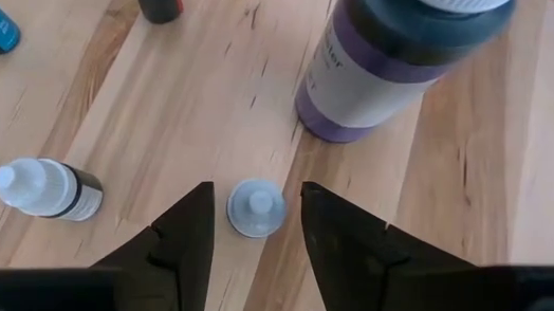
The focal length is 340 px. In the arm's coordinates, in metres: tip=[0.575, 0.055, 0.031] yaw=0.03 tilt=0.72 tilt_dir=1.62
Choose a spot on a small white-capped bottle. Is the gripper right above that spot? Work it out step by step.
Small white-capped bottle: at (256, 207)
Going straight down, the gripper lands at: (256, 207)
Gap right in the picture ≈ -0.002 m
Gap up in the picture ≈ -0.006 m
Picture right, in the arm's axes = (cos(yaw), sin(yaw)) = (cos(0.03), sin(0.03)) = (1.000, 0.030)
Picture up, in the arm's axes = (-sin(yaw), cos(yaw)) = (-0.030, 1.000)
Move = gap right × picture right + gap up × picture up = -0.002 × (1.000, 0.030) + (-0.006) × (-0.030, 1.000) = (-0.002, -0.006) m
Goal = tip + move = (0.575, 0.055) + (-0.002, -0.006) = (0.573, 0.049) m
Distance to move = √((-0.002)² + (-0.006)²) = 0.006 m
Lined up (within 0.02 m)? 0.006 < 0.02, so yes
